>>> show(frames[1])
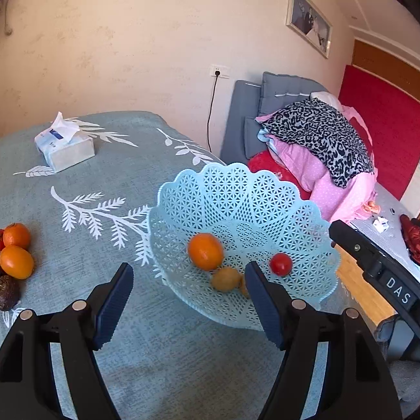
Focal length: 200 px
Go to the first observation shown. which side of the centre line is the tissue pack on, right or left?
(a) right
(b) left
b
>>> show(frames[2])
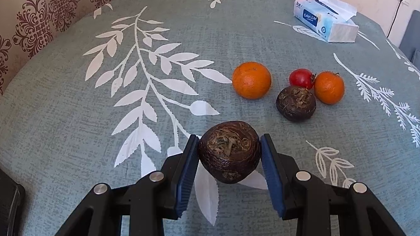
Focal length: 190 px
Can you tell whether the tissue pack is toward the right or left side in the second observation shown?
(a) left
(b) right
b
